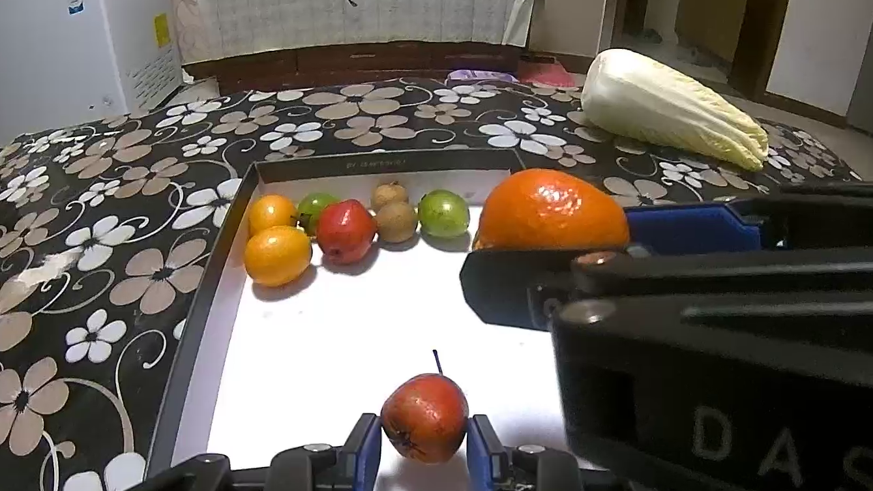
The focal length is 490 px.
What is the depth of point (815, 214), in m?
0.089
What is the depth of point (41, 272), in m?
0.285
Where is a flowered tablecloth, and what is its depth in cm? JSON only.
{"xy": [35, 295], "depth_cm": 26.7}
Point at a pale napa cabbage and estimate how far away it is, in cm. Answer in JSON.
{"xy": [673, 104], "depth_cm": 38.1}
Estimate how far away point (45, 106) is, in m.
1.342
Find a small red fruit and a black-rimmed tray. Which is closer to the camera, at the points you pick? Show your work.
Small red fruit: at (424, 419), depth ≈ 14.8 cm
Black-rimmed tray: at (192, 321), depth ≈ 20.0 cm
Compare the depths: 14.8 < 20.0
Answer: small red fruit
